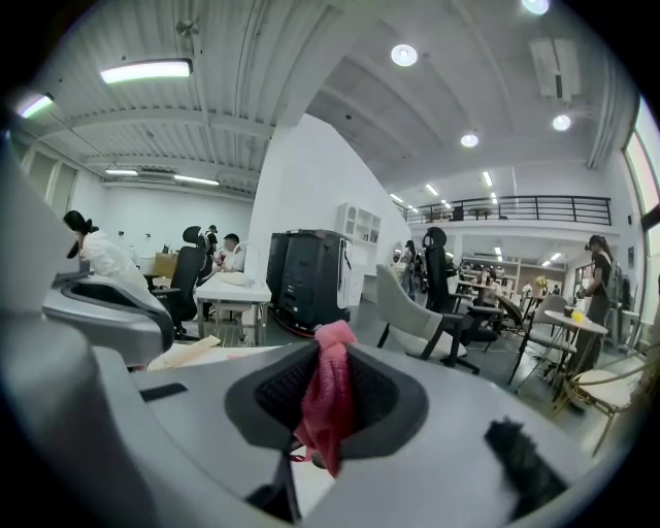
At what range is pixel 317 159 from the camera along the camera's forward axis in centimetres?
247.2

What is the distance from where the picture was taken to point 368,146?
557.6 cm

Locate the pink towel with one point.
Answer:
[327,406]

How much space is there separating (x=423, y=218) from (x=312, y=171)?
535.5 cm

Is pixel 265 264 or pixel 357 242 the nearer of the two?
pixel 265 264

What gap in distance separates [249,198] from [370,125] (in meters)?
4.974

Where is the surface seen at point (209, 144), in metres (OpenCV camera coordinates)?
(-2.164, -2.124, 1.871)

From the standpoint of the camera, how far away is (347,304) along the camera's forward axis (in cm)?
173.3

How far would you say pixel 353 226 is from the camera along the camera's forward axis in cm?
286.5

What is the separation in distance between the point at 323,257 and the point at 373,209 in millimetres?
2475

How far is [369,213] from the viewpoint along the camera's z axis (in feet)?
10.036

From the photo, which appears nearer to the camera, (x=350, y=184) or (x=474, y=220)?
(x=350, y=184)

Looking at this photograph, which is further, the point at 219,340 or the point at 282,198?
the point at 282,198

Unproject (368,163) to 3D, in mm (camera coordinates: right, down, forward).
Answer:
(1640, -4742, 6331)

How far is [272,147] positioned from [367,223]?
7.168 ft

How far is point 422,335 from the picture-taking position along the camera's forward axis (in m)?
0.543

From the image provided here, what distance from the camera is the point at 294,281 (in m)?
1.470

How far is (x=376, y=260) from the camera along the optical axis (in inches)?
135.49
